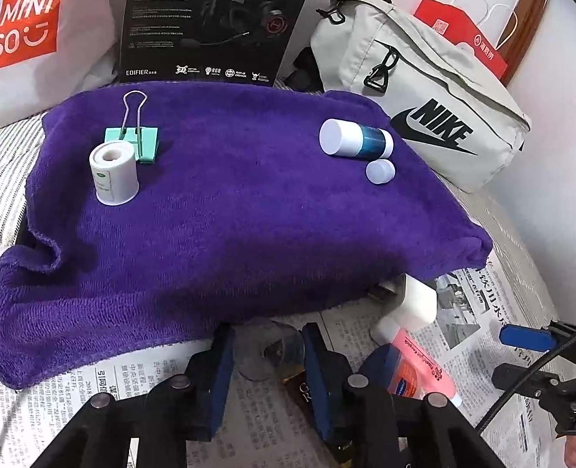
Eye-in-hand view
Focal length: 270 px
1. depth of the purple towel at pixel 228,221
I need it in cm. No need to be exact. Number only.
16
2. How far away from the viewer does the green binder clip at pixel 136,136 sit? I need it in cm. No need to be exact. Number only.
16
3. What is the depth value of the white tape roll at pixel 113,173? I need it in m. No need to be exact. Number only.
0.12
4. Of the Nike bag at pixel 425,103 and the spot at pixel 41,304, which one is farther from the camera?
Nike bag at pixel 425,103
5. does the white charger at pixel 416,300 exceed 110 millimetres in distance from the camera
Yes
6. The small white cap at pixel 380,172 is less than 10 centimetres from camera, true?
No
